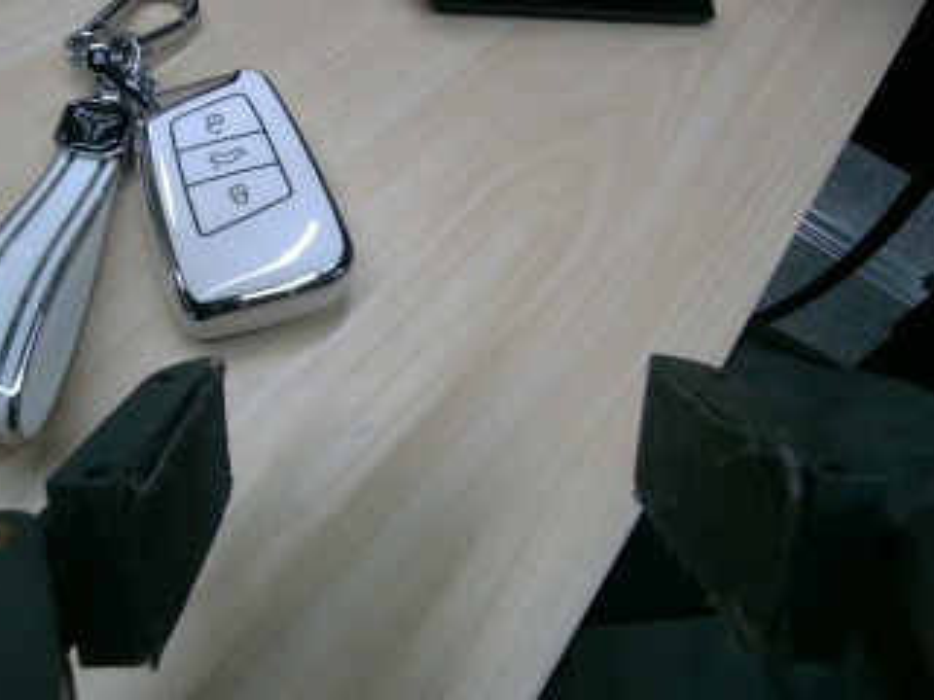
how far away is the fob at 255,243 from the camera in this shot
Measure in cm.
13.3 cm

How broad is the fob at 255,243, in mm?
38 mm

